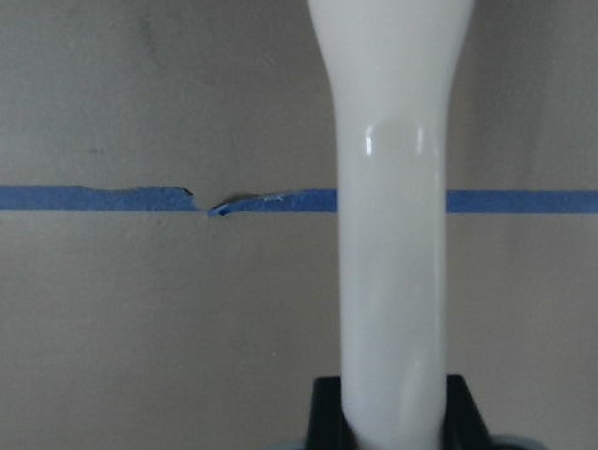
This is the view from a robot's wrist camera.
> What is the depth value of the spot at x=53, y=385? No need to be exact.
It's roughly 0.27 m from the lens.
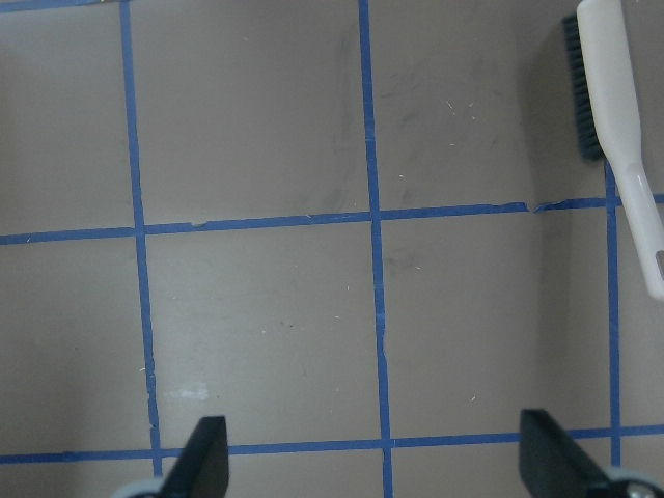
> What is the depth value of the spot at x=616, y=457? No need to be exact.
It's roughly 0.50 m from the lens.
